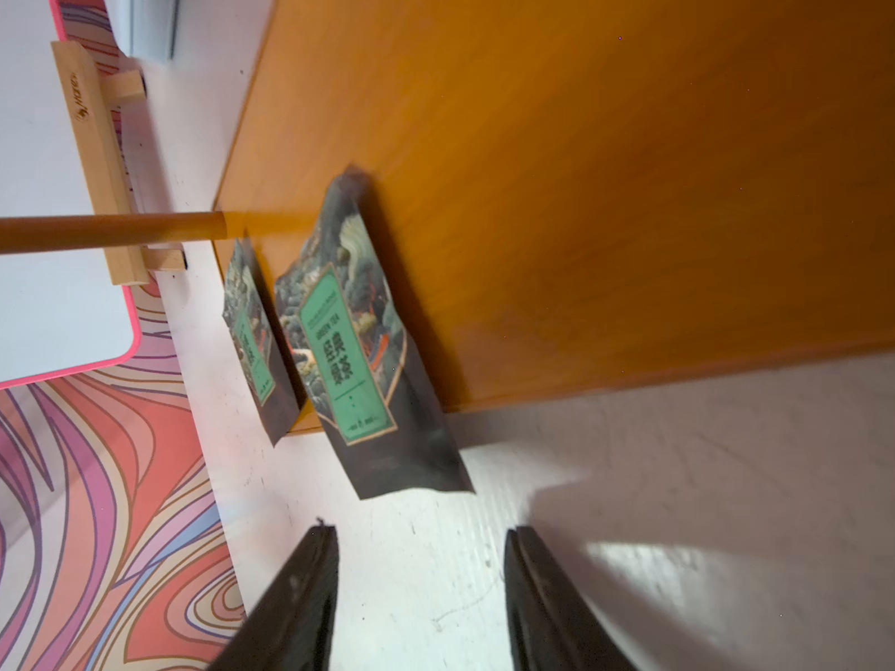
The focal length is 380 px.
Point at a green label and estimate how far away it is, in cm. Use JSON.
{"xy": [362, 415], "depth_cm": 12.4}
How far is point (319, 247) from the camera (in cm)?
12.2
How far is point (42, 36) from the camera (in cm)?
32.8
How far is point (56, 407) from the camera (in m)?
0.52
